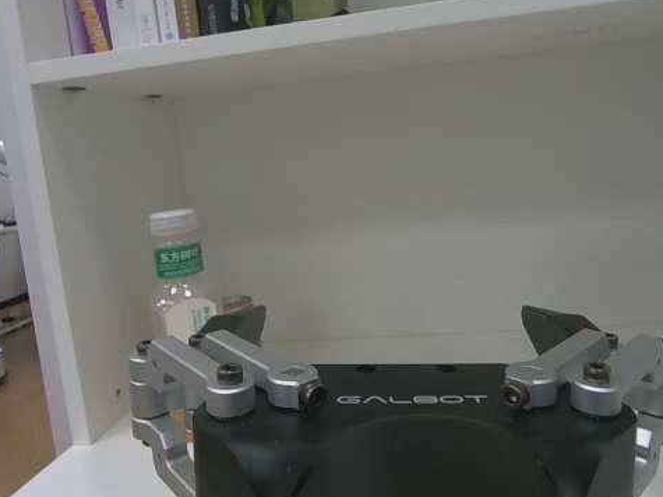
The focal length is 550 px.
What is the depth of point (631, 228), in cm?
62.6
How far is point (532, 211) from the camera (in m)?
0.642
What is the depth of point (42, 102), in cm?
48.0
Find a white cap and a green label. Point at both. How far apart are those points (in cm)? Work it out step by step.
White cap: at (179, 221), depth ~ 48.5 cm
Green label: at (183, 260), depth ~ 48.6 cm
Offset in the image plane ~ 3.5 cm
Depth offset = 48.6 - 48.5 = 0.1 cm
Distance = sqrt(offset in the image plane**2 + depth offset**2) = sqrt(3.5**2 + 0.1**2) = 3.5 cm
